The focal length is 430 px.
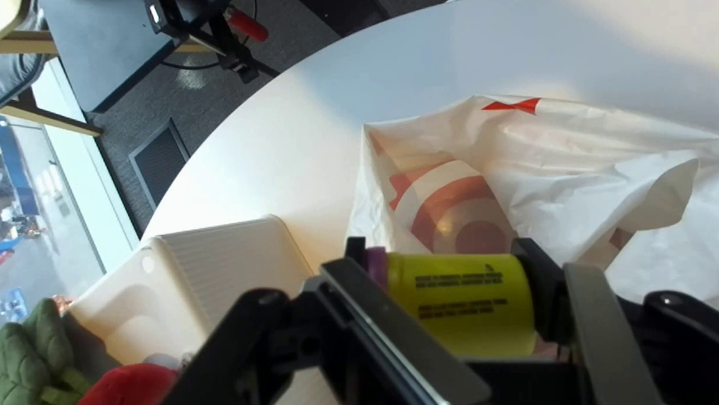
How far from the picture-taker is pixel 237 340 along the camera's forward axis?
94 mm

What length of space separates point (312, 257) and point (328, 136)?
130 millimetres

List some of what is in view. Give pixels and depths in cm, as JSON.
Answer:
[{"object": "small yellow tub", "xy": [465, 307], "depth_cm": 13.4}, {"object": "white plastic bag", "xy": [570, 135], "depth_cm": 31.3}, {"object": "purple lid", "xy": [377, 266], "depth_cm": 13.8}]

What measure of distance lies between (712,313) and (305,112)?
1.316ft

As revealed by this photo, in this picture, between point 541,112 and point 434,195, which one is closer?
point 541,112

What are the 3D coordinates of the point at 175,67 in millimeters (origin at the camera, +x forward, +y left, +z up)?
(1509, 643, 475)

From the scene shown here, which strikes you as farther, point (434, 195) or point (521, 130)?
point (434, 195)

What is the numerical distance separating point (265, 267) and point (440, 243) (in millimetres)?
167

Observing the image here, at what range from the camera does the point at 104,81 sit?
0.498 m

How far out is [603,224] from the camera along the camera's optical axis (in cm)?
27.9

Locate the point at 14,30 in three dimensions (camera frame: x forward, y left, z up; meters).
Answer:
(1.052, 0.840, 0.420)

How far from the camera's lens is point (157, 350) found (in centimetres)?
33.6

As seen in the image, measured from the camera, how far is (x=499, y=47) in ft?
1.246

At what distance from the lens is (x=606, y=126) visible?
0.291m

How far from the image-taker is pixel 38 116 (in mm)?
1417

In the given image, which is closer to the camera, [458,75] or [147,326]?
[147,326]

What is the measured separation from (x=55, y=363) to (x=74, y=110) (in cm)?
170.6

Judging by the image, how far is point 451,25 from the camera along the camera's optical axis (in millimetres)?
396
